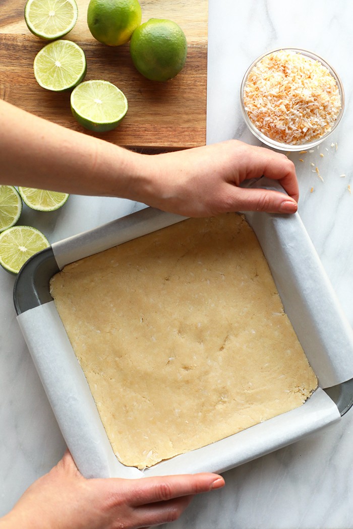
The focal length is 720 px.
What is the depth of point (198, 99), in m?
0.731
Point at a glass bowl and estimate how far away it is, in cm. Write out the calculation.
Position in the image: (292, 145)
Edges: (273, 147), (315, 54)
Apparent span = sqrt((315 - 273)^2 + (147 - 54)^2) = 102 px
True span ≈ 10.2 cm
Distance from the camera = focal length * true span / apparent span = 720 * 10.2 / 102 = 72.0 cm
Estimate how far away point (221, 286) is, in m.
0.715
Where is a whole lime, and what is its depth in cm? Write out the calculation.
Position in the image: (159, 49)
Edges: (157, 18), (160, 80)
Apparent span = sqrt((160 - 157)^2 + (80 - 18)^2) = 62 px
True span ≈ 5.9 cm
Distance from the camera = focal length * true span / apparent span = 720 * 5.9 / 62 = 68.5 cm
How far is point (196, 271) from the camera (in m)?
0.716
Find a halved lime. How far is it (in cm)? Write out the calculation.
Position in the image: (98, 105)
Edges: (71, 96), (125, 114)
Apparent span = sqrt((125 - 71)^2 + (114 - 96)^2) = 57 px
True span ≈ 5.5 cm
Distance from the camera = focal length * true span / apparent span = 720 * 5.5 / 57 = 69.5 cm
